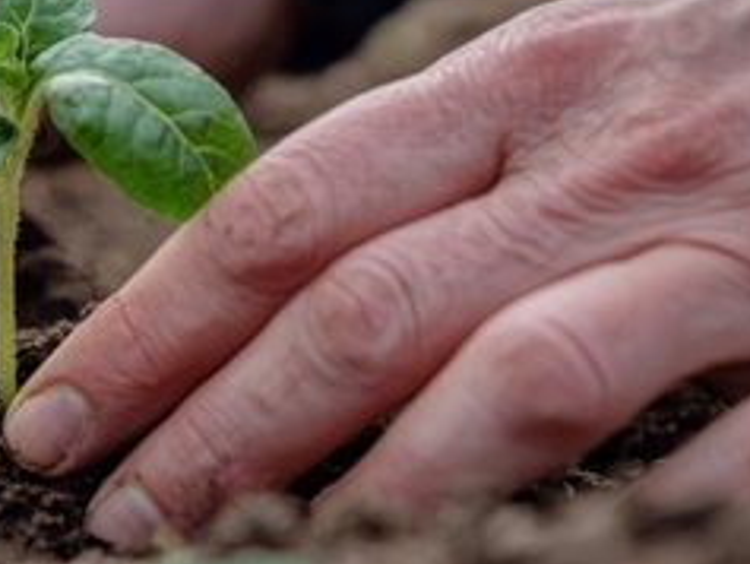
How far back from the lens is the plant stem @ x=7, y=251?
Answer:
0.442 meters
